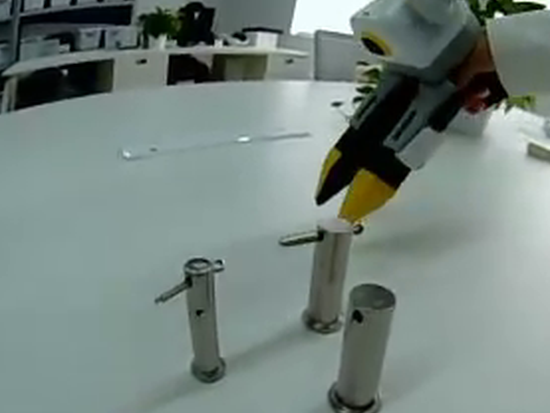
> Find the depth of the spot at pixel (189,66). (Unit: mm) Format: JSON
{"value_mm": 3778}
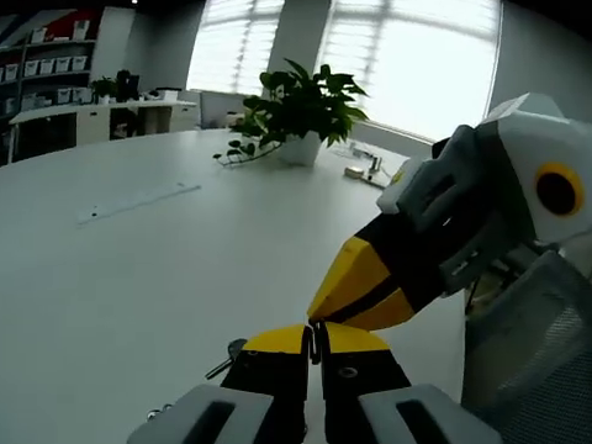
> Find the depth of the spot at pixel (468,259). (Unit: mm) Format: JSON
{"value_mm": 119}
